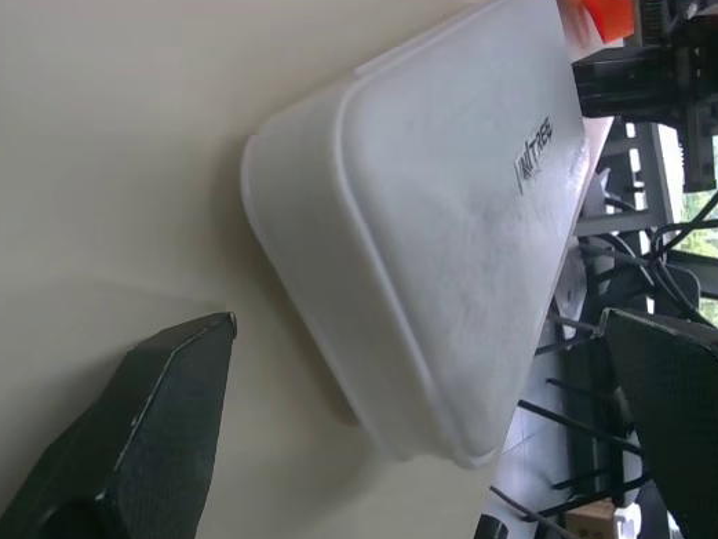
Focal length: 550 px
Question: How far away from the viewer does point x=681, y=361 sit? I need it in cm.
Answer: 7.7 cm.

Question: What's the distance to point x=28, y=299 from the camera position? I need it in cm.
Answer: 7.9 cm.

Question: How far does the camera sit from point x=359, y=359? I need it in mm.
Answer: 100 mm.

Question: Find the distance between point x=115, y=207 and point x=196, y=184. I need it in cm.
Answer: 1.7 cm.

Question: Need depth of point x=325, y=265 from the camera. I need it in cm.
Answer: 9.1 cm.

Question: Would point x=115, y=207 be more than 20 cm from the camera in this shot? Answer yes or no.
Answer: No.

